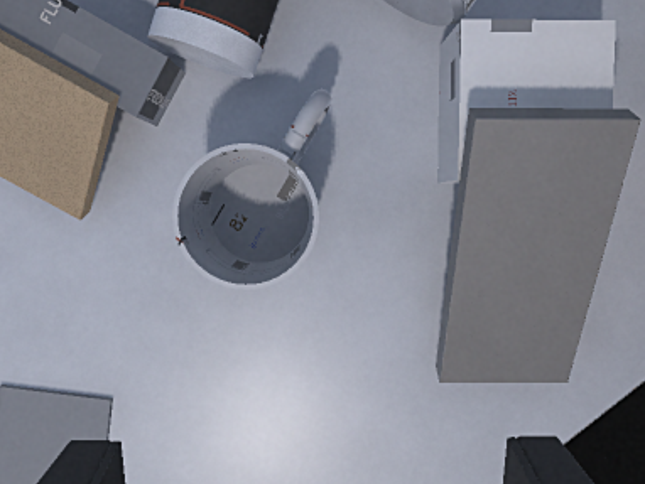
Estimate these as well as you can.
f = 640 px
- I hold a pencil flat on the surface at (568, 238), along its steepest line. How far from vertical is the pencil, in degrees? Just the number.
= 63
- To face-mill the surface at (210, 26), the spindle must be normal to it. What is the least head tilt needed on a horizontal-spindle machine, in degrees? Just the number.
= 78
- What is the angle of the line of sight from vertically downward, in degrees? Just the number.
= 4
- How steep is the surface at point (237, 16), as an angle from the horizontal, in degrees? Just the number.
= 34
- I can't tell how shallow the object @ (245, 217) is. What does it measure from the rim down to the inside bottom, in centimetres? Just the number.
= 7.4
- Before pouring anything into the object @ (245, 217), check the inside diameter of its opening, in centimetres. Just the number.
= 6.5
